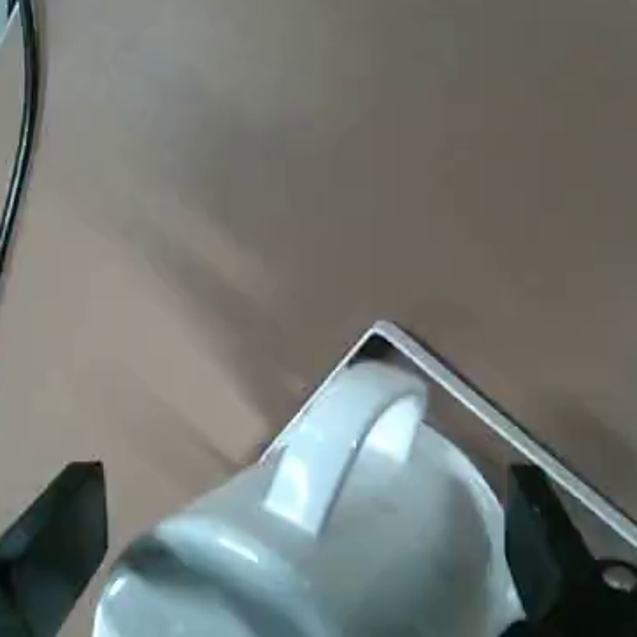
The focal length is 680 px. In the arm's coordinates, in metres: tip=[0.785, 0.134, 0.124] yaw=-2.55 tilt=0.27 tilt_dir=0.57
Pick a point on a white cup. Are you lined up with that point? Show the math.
White cup: at (341, 586)
Going straight down, the gripper lands at: (309, 474)
Gap right in the picture ~ 0.012 m
Gap up in the picture ~ -0.016 m
Picture right, in the arm's axes = (cos(yaw), sin(yaw)) = (cos(-2.55), sin(-2.55)) = (-0.830, -0.558)
Picture up, in the arm's axes = (-sin(yaw), cos(yaw)) = (0.558, -0.830)
Move = gap right * picture right + gap up * picture up = 0.012 * (-0.830, -0.558) + (-0.016) * (0.558, -0.830) = (-0.019, 0.007) m
New position = tip + move = (0.785, 0.134) + (-0.019, 0.007) = (0.766, 0.141) m
Length of the move = sqrt((-0.019)**2 + 0.007**2) = 0.02025 m
Lined up (within 0.02 m)? 0.02025 >= 0.02, so no
